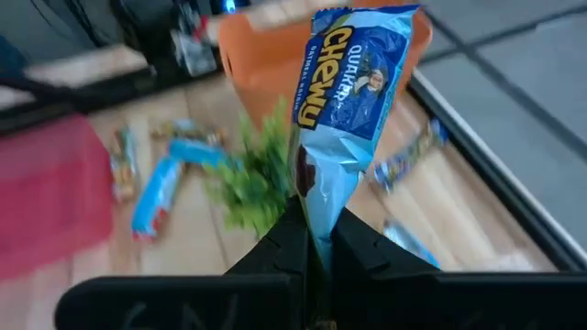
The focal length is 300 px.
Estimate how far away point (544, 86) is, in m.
1.544
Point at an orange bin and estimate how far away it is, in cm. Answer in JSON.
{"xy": [261, 54], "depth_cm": 50.8}
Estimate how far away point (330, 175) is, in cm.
8.5
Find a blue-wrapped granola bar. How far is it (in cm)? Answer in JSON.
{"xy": [358, 45], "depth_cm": 9.1}
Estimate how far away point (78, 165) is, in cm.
46.5
